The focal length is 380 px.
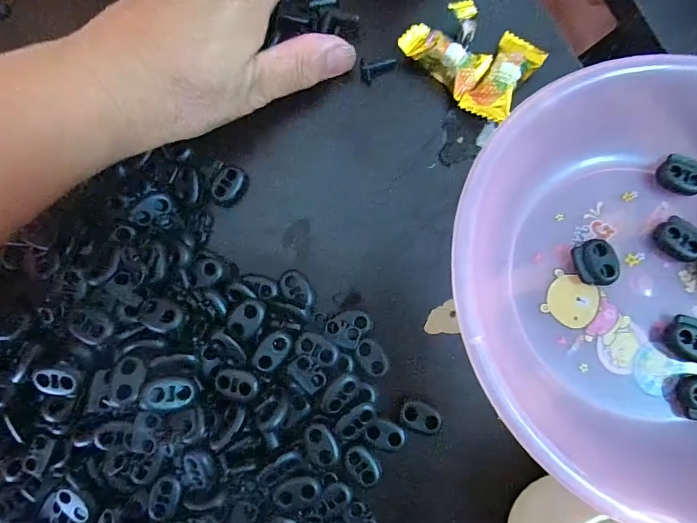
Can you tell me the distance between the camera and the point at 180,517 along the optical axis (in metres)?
0.179

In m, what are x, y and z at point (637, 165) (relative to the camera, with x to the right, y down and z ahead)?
(0.145, -0.048, 0.193)

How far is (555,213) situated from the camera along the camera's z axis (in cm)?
19.2

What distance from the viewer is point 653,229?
187mm

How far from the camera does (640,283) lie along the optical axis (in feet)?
0.598

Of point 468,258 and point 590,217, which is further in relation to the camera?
point 590,217

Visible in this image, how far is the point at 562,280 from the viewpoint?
0.184m

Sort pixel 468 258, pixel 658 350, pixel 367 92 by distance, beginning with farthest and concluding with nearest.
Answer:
1. pixel 367 92
2. pixel 658 350
3. pixel 468 258

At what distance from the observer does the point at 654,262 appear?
18.3 cm

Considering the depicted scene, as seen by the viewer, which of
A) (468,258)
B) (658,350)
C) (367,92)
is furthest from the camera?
(367,92)

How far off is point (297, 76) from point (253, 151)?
0.143 feet

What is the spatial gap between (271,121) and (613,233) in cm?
18.1

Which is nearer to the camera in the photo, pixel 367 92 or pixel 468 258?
pixel 468 258

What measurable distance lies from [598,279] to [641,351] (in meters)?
0.037

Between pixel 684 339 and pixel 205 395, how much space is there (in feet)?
0.700

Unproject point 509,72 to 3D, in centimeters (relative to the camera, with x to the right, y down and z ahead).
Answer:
(7.9, -9.3, 19.0)

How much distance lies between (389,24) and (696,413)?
241 millimetres

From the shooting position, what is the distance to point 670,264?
0.601 ft

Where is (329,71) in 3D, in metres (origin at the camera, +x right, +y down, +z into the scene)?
(-0.010, -0.099, 0.199)

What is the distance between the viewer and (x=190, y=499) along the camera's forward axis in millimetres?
178

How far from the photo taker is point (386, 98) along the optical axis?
211 millimetres

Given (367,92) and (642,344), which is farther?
(367,92)

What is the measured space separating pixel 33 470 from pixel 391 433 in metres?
0.168
